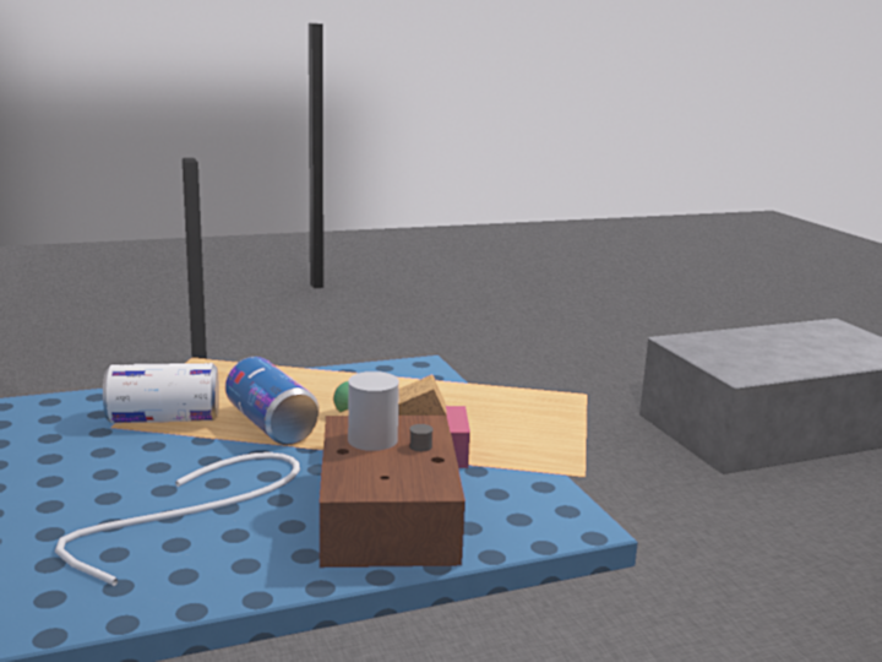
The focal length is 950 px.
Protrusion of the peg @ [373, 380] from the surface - 0.06 m
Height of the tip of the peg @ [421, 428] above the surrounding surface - 0.02 m
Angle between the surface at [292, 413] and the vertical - 0°
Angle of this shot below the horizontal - 19°
